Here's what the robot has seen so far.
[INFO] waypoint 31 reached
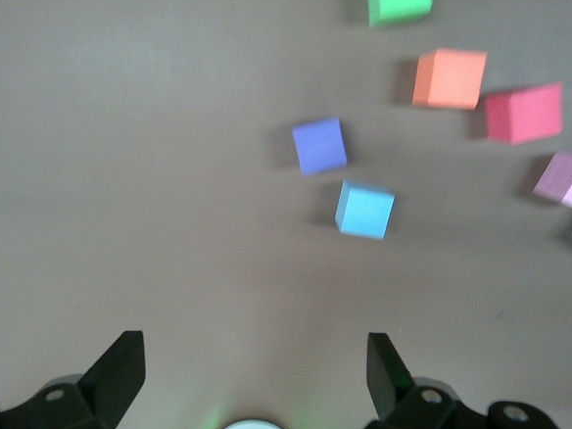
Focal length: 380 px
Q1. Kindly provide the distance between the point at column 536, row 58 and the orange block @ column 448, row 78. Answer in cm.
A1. 15.4

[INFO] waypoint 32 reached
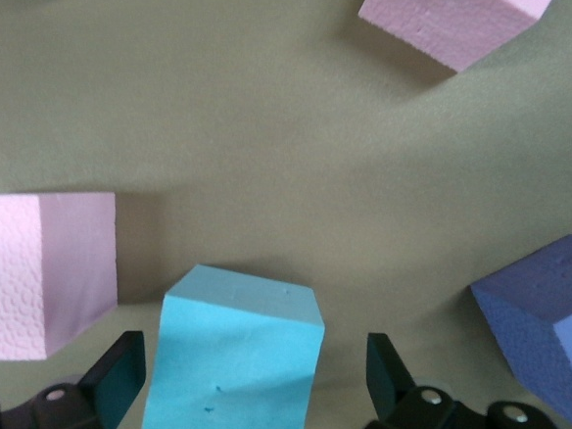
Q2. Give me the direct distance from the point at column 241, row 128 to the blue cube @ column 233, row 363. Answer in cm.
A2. 11.1

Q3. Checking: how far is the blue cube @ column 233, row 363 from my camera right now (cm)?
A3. 13.6

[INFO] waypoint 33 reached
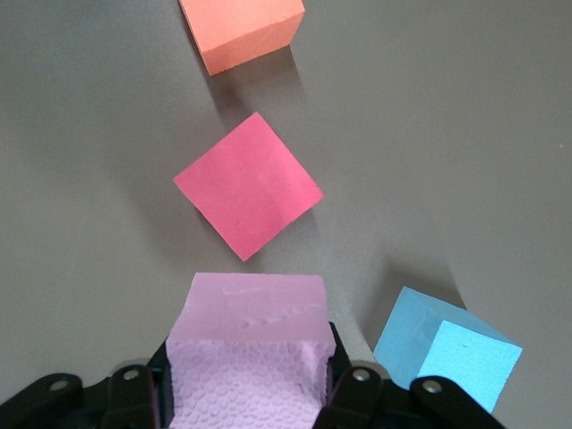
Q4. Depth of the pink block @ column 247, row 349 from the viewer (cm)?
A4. 12.4

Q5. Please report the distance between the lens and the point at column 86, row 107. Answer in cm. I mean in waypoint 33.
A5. 24.9

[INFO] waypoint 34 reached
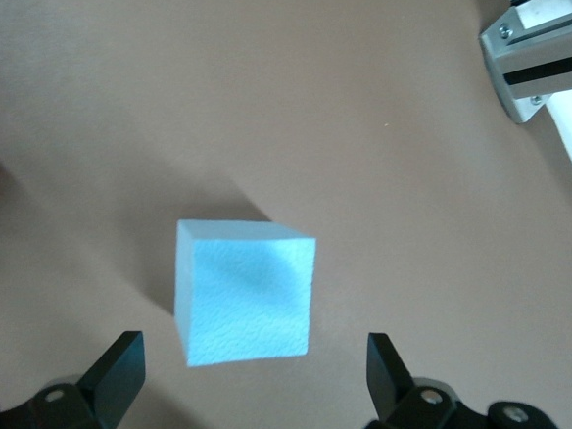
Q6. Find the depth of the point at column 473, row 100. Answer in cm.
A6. 28.9

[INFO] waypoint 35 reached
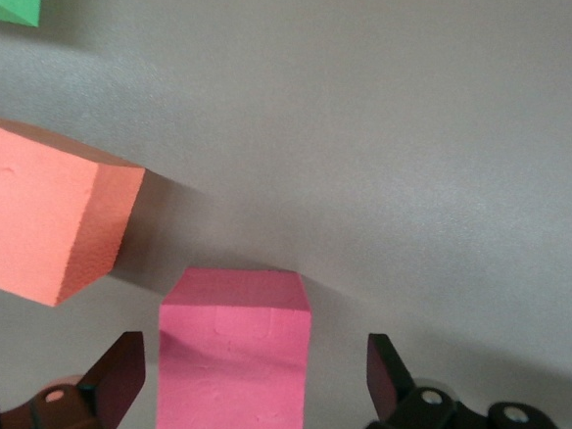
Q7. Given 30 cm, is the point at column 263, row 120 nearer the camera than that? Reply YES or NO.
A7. YES.

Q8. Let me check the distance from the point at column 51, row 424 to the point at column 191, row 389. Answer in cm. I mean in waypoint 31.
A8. 63.6

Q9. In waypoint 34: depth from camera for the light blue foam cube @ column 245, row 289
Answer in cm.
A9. 17.5

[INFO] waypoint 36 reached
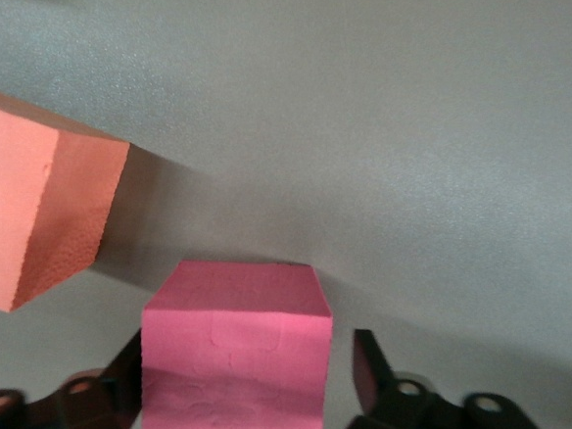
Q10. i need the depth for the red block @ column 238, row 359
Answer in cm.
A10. 12.1

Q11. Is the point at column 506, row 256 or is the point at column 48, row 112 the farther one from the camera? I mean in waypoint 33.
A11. point at column 506, row 256

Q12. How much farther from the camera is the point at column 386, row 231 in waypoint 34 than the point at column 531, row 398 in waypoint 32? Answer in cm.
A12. 7.0

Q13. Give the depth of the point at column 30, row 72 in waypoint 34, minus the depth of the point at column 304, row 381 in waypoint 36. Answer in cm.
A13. 6.1

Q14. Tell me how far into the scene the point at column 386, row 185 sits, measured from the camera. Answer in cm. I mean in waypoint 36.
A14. 17.5

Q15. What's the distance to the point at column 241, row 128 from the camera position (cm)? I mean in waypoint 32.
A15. 19.0

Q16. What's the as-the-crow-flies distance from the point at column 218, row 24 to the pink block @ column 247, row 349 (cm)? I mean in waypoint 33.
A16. 16.2

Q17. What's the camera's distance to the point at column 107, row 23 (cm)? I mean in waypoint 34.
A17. 19.4

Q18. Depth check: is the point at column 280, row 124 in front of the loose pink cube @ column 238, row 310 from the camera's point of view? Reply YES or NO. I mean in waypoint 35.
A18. NO.

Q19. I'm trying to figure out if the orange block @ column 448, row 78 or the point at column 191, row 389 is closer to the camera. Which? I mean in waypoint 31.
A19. orange block @ column 448, row 78

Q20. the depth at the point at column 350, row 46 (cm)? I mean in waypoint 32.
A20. 18.8

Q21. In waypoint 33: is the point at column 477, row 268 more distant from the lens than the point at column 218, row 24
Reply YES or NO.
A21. YES.

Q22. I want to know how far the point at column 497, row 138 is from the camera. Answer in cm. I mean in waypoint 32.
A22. 19.2

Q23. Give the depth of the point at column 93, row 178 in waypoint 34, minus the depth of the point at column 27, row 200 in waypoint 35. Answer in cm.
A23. 5.9

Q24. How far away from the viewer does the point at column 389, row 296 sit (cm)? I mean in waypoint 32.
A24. 19.7

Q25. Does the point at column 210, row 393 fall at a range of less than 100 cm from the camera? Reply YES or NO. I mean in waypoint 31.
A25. YES.

